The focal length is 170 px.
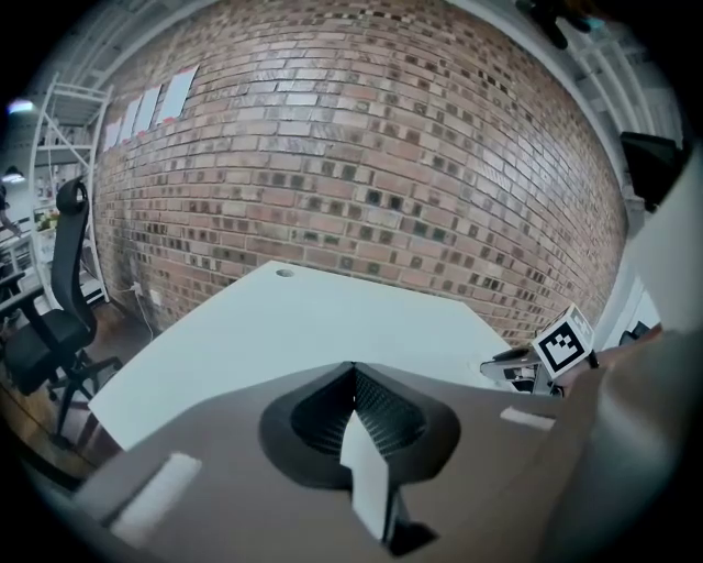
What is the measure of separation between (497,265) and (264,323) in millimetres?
873

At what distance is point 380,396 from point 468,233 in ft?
2.248

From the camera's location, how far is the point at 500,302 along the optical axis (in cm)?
64.9

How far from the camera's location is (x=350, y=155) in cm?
46.2

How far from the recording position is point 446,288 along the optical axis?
625 millimetres

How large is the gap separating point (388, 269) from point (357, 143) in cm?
45.0

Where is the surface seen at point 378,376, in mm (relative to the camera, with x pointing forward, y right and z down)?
(85, 17, 55)

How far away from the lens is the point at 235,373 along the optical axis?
0.172 m

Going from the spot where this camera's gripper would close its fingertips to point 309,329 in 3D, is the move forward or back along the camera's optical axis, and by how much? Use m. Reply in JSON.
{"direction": "forward", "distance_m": 0.182}

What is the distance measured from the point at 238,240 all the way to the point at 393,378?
68.8 centimetres

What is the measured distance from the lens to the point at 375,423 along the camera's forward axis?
3.14 inches

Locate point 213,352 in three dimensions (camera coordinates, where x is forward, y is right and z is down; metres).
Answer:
(0.186, -0.193, 0.104)

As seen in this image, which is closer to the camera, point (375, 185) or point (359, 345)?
point (359, 345)

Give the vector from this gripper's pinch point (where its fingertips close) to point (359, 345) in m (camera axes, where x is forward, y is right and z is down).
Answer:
(0.173, 0.011, 0.064)

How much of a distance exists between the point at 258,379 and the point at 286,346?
7.0 cm

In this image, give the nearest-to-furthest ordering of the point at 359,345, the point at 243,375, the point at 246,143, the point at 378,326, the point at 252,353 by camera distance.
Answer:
the point at 243,375 → the point at 252,353 → the point at 359,345 → the point at 378,326 → the point at 246,143

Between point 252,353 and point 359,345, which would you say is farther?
point 359,345

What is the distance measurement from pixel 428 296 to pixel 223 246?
839 mm

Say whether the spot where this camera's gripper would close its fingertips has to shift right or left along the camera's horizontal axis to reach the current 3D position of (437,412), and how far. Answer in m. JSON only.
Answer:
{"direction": "right", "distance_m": 0.026}

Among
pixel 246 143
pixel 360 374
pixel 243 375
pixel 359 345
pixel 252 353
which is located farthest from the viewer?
pixel 246 143

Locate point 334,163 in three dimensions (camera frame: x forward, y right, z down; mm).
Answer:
(471, -47, -380)

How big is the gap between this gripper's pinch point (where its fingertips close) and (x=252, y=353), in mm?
187

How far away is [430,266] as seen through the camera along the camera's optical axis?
1.945 ft

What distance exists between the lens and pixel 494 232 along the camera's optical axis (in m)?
0.534

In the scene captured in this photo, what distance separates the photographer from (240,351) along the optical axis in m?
0.205

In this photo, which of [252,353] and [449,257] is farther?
[449,257]

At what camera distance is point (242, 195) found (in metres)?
0.501
